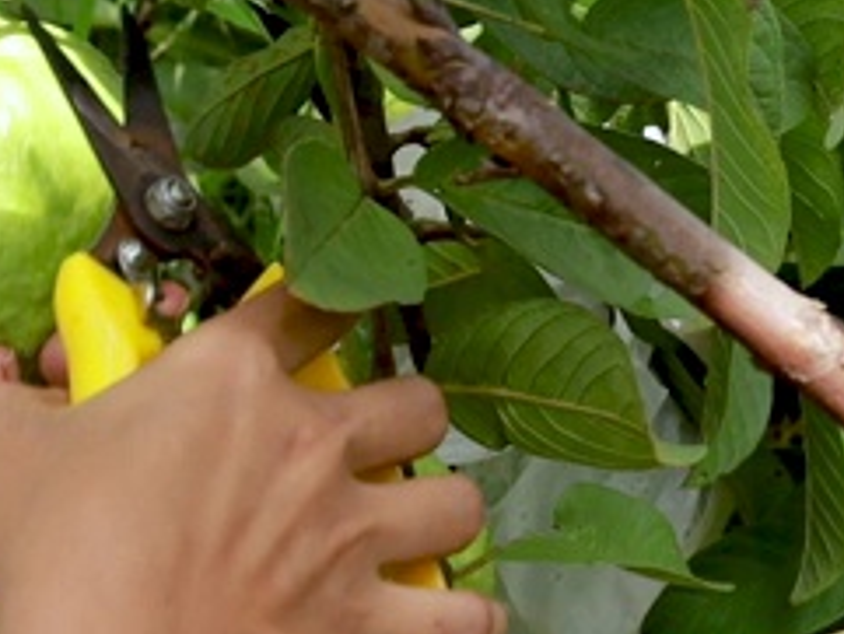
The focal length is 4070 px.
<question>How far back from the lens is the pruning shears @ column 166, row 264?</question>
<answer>101.6 cm</answer>
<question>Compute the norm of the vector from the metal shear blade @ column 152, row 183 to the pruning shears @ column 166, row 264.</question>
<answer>2.6 cm</answer>
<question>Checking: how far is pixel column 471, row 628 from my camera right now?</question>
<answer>93.9 cm</answer>
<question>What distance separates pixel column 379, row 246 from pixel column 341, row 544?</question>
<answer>7.0 cm</answer>
